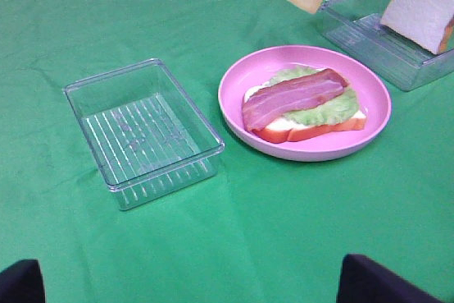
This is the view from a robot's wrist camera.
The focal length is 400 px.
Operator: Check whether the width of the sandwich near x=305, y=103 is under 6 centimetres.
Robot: No
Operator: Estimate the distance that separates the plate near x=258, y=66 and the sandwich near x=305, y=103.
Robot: Approx. 110 millimetres
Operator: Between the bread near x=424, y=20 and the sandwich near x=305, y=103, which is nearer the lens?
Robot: The sandwich
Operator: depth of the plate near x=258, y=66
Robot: Approx. 575 millimetres
